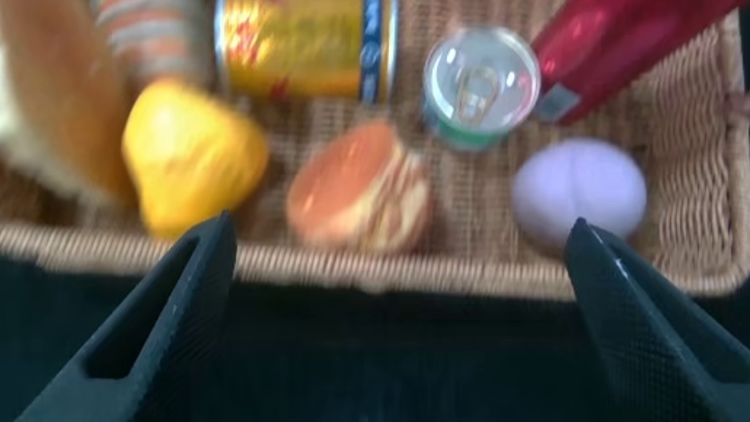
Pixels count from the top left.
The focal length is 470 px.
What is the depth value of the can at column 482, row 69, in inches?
10.4 in
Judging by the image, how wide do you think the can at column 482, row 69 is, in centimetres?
6.4 cm
